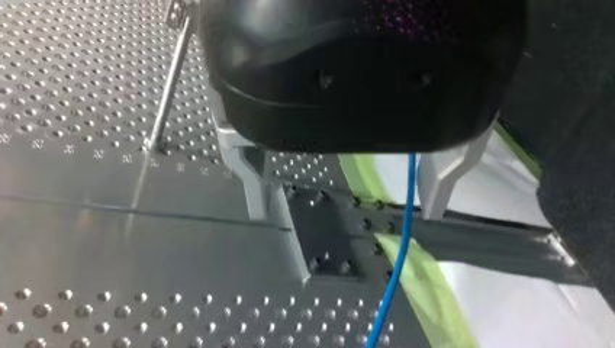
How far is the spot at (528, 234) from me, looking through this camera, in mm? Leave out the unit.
569
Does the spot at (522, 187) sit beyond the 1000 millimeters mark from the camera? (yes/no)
no
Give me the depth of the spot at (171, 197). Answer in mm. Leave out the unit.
334
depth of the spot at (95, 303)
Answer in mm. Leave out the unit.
249
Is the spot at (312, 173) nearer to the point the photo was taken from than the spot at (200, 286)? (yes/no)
no
